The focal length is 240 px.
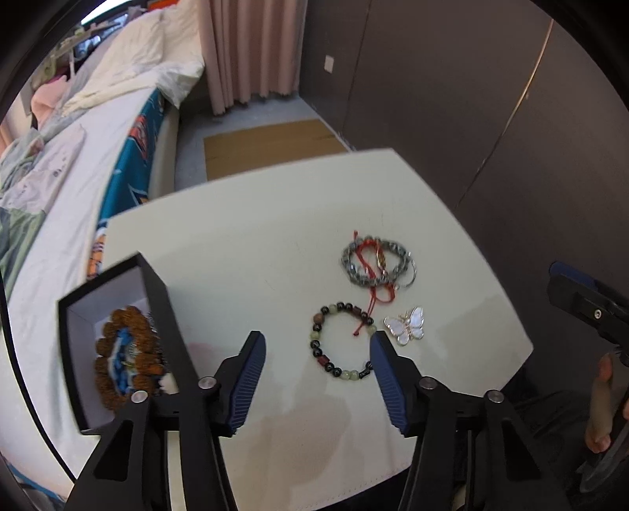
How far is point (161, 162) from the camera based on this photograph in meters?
0.573

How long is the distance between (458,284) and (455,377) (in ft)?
0.335

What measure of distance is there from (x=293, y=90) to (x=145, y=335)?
5.805ft

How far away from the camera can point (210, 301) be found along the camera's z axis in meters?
0.199

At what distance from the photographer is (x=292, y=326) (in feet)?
0.648

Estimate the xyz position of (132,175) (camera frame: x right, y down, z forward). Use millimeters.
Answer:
(-355, -190, 339)

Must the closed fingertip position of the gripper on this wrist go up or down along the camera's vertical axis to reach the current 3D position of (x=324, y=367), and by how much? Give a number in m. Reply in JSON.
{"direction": "down", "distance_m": 0.040}

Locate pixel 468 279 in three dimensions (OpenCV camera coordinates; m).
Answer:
(0.173, 0.007, 0.236)

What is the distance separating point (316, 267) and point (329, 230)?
48 mm

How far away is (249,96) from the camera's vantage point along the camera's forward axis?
120.4cm

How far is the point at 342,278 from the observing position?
0.225 metres

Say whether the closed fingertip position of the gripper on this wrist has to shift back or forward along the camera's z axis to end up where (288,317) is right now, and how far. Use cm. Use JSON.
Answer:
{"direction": "forward", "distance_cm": 7.1}

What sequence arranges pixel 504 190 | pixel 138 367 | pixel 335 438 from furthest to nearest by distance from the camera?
pixel 504 190
pixel 335 438
pixel 138 367

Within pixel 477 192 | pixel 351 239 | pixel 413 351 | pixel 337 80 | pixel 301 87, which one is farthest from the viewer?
pixel 301 87

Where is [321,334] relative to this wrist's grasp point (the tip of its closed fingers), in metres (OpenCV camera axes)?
(0.005, 0.016, 0.067)

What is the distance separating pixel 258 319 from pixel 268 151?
3.434ft

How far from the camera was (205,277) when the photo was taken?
0.209 metres

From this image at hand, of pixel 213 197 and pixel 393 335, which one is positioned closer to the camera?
pixel 393 335

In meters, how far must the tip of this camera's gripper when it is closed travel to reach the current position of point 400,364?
0.055

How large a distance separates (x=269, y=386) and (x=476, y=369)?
19.5 cm

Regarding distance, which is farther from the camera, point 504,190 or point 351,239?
point 504,190

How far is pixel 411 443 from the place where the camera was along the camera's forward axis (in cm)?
15.2

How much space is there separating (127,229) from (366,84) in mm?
1025

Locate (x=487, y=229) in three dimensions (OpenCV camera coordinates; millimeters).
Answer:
(483, -123, 551)

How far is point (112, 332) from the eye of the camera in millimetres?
151

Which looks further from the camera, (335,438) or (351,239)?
(351,239)

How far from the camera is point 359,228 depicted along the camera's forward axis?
0.842 ft
